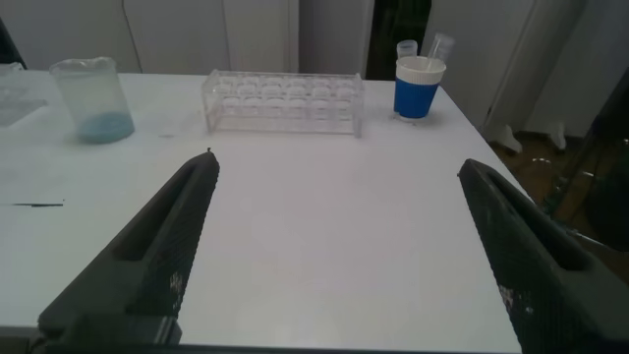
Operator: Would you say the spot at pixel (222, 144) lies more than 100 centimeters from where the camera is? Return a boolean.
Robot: false
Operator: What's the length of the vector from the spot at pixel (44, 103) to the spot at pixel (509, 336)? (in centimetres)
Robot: ~74.6 centimeters
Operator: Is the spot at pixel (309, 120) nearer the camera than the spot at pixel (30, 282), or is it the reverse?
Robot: the spot at pixel (30, 282)
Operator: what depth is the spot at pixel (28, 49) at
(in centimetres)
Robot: ~123.8 centimeters
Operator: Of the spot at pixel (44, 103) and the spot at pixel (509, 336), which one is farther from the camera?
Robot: the spot at pixel (44, 103)
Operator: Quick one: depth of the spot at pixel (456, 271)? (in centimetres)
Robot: ~30.5 centimeters
